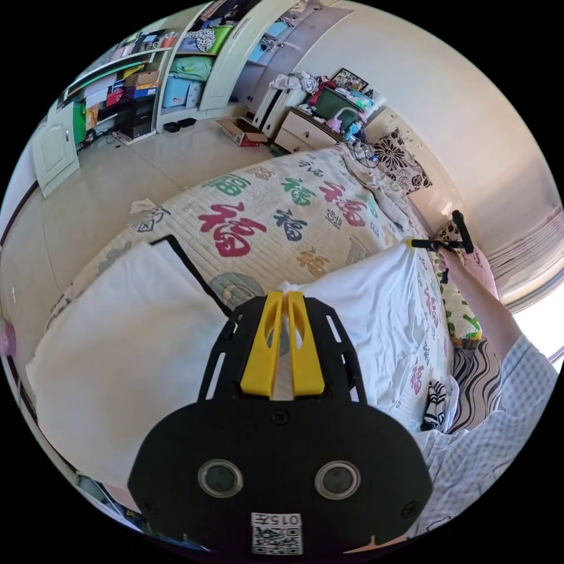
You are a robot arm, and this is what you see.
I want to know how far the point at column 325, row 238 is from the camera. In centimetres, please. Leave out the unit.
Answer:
36.5
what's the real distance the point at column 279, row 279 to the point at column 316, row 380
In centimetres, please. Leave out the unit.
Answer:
22.0
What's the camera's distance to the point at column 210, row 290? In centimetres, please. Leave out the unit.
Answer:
17.7
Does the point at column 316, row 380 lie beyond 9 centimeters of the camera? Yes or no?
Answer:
No
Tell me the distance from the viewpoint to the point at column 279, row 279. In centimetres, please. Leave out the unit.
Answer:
27.5
